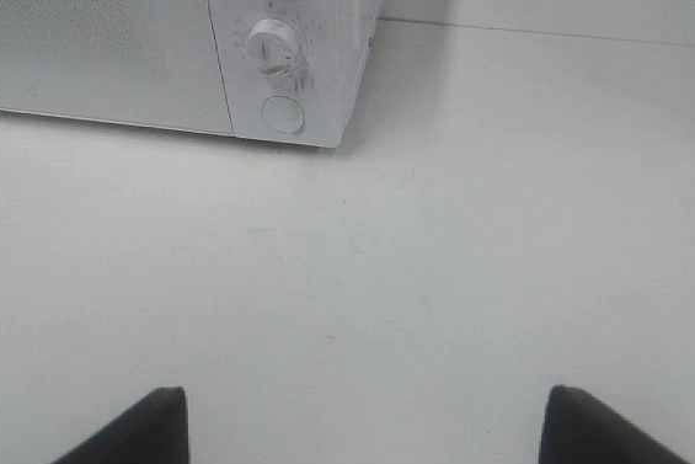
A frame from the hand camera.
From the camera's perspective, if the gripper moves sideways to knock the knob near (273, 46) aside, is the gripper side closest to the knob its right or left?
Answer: Left.
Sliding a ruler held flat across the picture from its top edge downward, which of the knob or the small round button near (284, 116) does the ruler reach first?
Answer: The knob.
